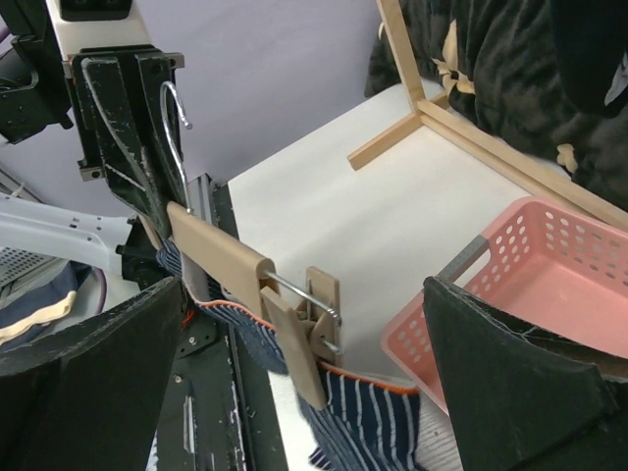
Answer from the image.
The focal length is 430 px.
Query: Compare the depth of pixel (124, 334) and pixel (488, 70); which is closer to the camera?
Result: Pixel (124, 334)
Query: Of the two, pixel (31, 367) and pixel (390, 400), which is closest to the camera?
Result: Pixel (31, 367)
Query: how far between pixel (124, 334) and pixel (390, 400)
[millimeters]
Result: 91 millimeters
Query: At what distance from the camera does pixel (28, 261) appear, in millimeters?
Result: 891 millimeters
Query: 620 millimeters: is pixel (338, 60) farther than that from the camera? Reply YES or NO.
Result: YES
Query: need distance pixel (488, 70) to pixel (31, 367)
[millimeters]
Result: 551 millimeters
